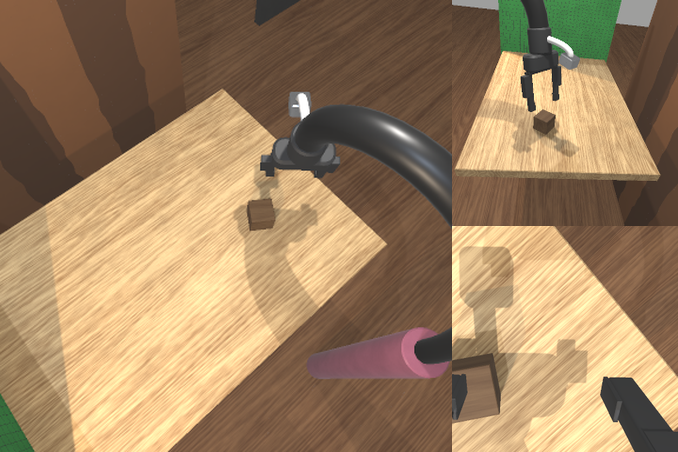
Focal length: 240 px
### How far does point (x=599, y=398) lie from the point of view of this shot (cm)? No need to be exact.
29

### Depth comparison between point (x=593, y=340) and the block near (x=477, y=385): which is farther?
point (x=593, y=340)

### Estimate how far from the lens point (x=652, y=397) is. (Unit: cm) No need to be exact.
30

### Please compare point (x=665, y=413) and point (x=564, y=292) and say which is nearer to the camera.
point (x=564, y=292)

